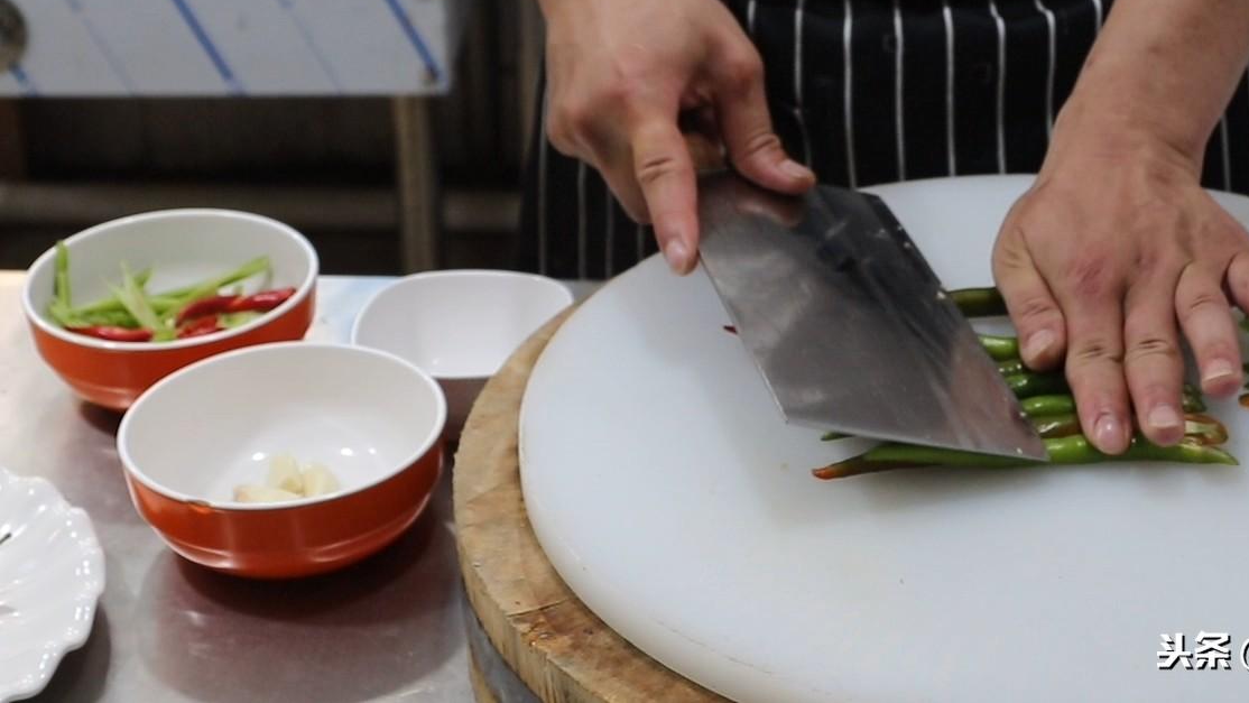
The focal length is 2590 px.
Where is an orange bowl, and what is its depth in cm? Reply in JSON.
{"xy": [295, 422], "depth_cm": 105.8}
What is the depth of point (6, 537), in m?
0.981
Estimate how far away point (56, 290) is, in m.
1.134
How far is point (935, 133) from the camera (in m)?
1.253
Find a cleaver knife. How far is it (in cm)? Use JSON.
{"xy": [853, 321], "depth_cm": 99.1}
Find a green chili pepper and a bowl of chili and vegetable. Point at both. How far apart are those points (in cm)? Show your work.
Green chili pepper: at (1055, 450), depth ≈ 94.3 cm
Bowl of chili and vegetable: at (165, 296), depth ≈ 115.4 cm
Offset across the image ≈ 37.3 cm
Depth offset = 115.4 − 94.3 = 21.1 cm
Straight-line distance = √(offset across the image² + depth offset²) = √(37.3² + 21.1²) = 42.9 cm
